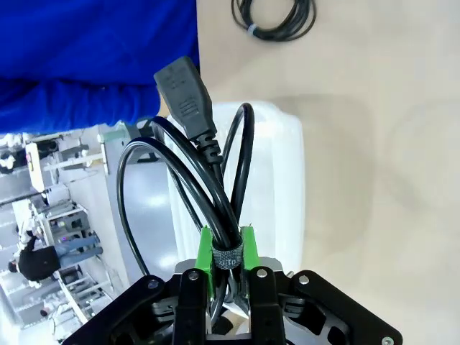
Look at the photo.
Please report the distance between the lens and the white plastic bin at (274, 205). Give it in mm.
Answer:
437
